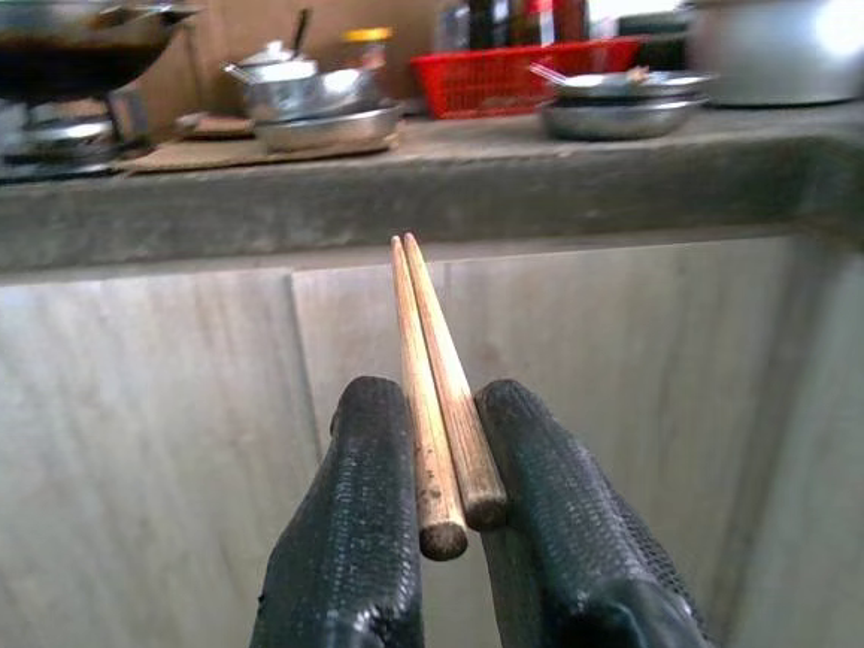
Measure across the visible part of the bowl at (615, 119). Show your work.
Physical span ≈ 13.0 cm
Endpoints: (542, 121), (687, 118)
Apparent span = √((687 − 542)² + (121 − 118)²) = 145 px
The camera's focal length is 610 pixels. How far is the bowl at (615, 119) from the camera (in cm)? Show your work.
Depth = focal length × physical span / apparent span = 610 × 13.0 / 145 = 54.7 cm
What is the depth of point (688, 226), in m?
0.552
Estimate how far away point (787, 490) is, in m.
0.650
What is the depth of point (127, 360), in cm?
66.0
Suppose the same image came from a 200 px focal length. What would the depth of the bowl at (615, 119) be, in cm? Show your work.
Depth = focal length × physical span / apparent span = 200 × 13.0 / 145 = 17.9 cm
